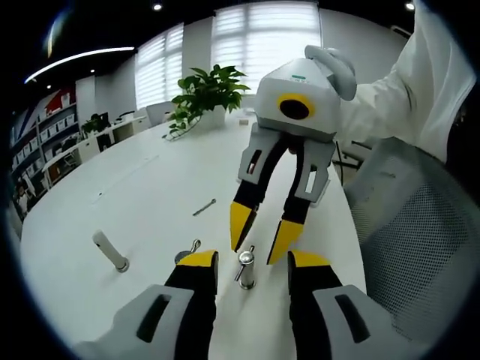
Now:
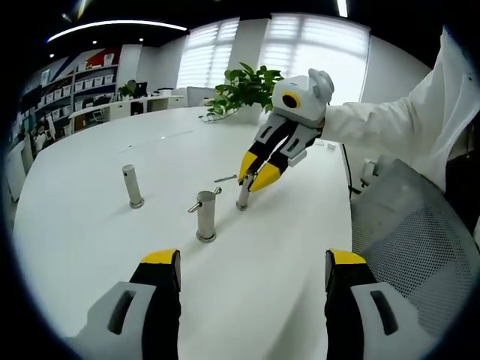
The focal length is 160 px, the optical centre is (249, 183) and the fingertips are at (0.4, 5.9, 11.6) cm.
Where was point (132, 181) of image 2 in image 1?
[108, 247]
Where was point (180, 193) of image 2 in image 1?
[164, 239]
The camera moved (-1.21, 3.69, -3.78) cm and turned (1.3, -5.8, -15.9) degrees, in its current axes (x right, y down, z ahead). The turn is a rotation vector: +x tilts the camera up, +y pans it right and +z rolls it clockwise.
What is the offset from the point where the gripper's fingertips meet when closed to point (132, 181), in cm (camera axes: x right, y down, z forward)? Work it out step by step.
In image 1: (108, 247)
Lens distortion: too large to triangulate
Estimated depth ≈ 17.9 cm
Right of the camera ≈ -16.6 cm
Down from the camera ≈ -0.3 cm
From the fingertips = (right, down, depth) − fingertips = (-16.6, -0.3, 17.9) − (0.4, 5.9, 11.6) = (-17.0, -6.2, 6.3) cm
Between the fingers? no
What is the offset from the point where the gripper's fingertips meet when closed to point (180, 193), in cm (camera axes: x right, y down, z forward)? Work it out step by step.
In image 1: (164, 239)
Lens distortion: too large to triangulate
Estimated depth ≈ 25.0 cm
Right of the camera ≈ -11.7 cm
Down from the camera ≈ 1.8 cm
From the fingertips = (right, down, depth) − fingertips = (-11.7, 1.8, 25.0) − (0.4, 5.9, 11.6) = (-12.1, -4.1, 13.4) cm
Between the fingers? no
